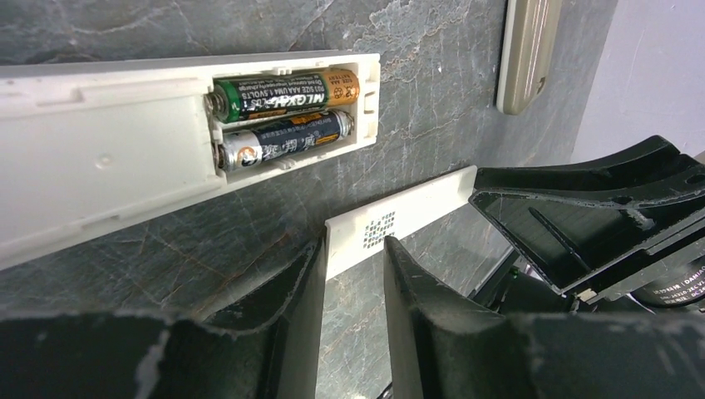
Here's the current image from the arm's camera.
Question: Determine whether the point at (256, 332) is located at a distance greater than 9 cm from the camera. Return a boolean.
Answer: false

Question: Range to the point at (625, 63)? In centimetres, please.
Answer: 51.8 cm

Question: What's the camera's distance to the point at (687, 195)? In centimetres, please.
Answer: 17.7 cm

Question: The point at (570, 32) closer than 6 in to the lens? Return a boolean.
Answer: false

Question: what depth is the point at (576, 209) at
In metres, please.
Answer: 0.210 m

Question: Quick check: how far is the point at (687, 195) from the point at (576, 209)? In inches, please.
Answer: 1.9 in

